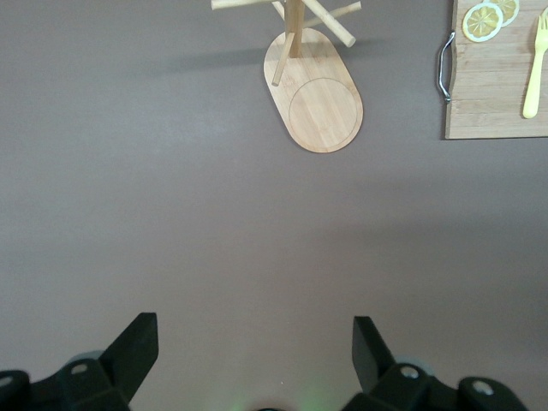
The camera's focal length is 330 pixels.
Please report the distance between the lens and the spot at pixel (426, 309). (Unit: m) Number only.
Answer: 0.650
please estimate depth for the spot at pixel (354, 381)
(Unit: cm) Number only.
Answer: 68.6
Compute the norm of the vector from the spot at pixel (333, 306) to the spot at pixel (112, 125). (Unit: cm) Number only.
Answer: 54.3
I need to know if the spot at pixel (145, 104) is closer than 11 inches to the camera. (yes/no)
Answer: No.
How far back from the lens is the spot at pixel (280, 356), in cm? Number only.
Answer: 68.2
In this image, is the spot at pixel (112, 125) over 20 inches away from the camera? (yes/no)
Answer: Yes.
